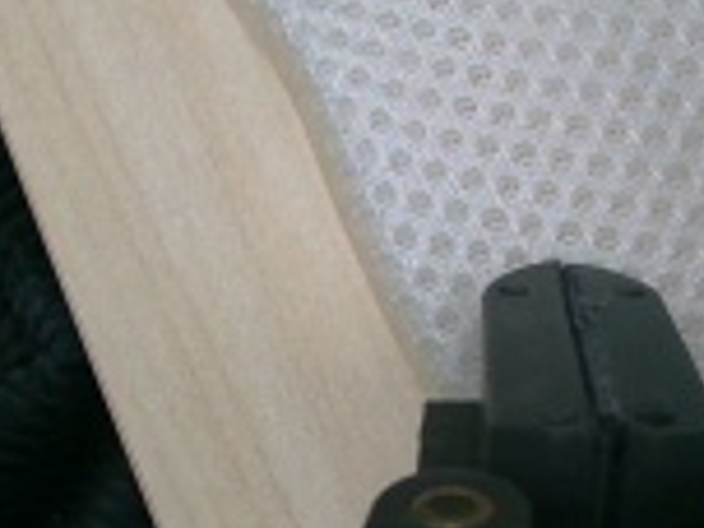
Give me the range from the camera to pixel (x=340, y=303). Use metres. Approx. 0.123 m.
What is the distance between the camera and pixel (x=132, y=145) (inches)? Approx. 5.2 in.
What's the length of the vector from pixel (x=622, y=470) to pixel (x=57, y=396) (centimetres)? Approx. 9.5 cm.
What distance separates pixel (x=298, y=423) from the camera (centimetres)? Approx. 12.3 cm.
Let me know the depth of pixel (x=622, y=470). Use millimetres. Approx. 75 mm.
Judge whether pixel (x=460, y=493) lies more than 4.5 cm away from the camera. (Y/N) Y.
